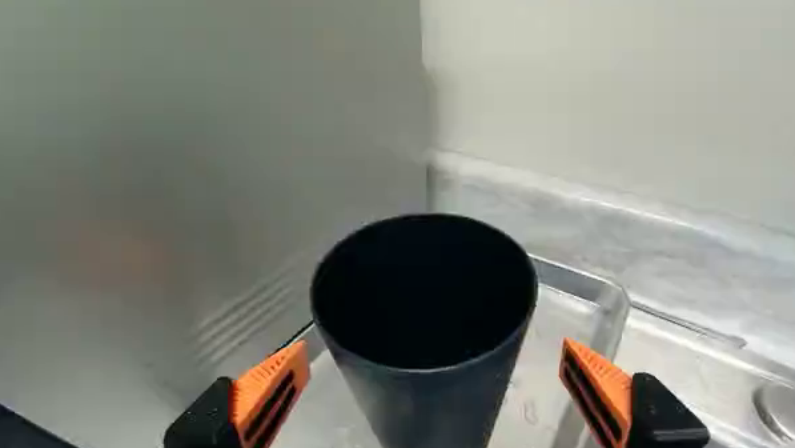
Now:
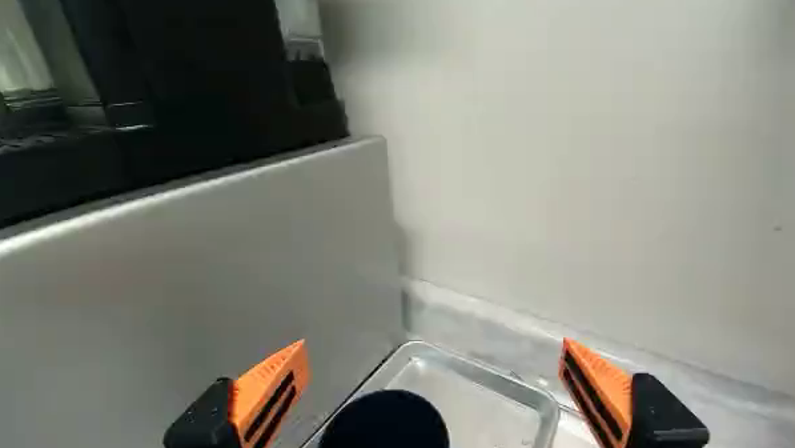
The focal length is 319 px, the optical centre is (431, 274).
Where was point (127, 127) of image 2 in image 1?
out of view
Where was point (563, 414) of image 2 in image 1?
[627, 308]
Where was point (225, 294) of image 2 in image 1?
[160, 40]
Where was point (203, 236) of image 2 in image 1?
out of view
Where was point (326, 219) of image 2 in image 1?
out of view
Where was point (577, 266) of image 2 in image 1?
[681, 98]
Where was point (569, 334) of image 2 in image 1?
[648, 205]
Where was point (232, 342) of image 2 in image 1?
[183, 137]
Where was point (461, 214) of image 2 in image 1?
[514, 35]
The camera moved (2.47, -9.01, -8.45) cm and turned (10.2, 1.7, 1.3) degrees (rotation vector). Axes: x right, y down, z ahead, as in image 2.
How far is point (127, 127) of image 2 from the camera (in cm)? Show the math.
In image 1: out of view, so can't triangulate
Depth by eye ~ 19.0 cm
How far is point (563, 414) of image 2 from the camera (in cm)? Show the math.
In image 1: (627, 308)
Lens distortion: small
Without the rotation = (627, 308) rotated by (-10.2, -1.7, -1.3) degrees = (622, 362)
Disparity in x = 622 - 563 = 59 px
Pixels from centre = 622 - 431 = 191 px
Depth = (focal length * move right - pixels from centre * move ahead) / disparity = (319 * 2.47 - 191 * (-8.45)) / 59 = (787.93 - (-1613.95)) / 59 = 2401.88 / 59 = 40.7 cm
